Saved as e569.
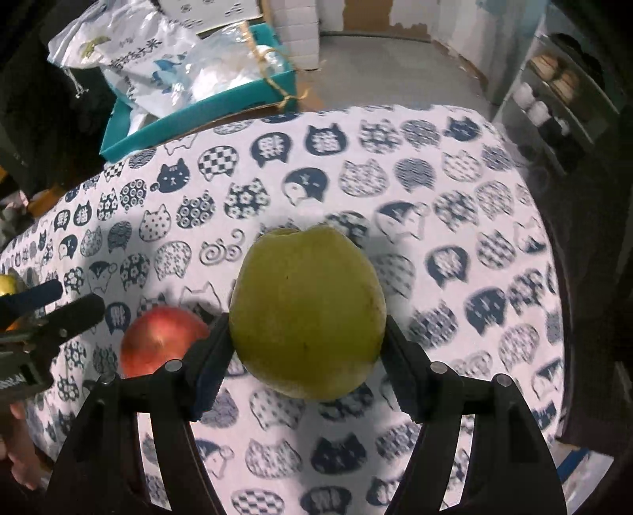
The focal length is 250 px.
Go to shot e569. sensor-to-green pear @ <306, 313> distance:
8 centimeters.
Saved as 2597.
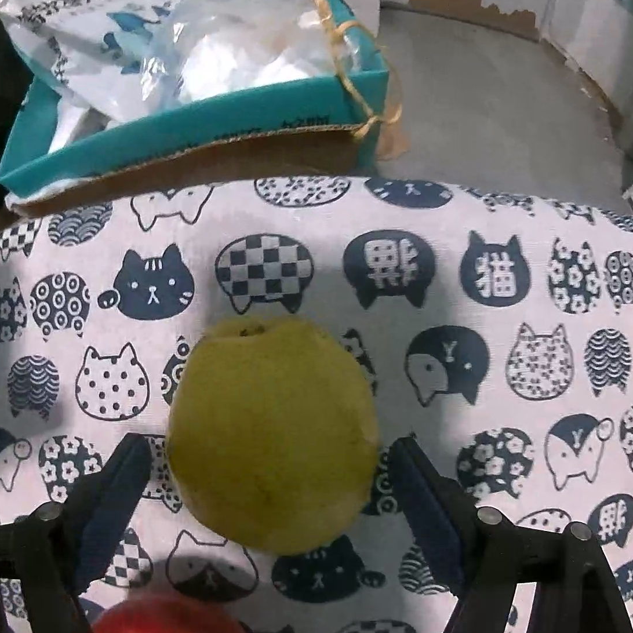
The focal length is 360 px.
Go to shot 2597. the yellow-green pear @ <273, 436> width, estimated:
6 centimeters.
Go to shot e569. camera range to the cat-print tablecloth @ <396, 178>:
20 centimeters.
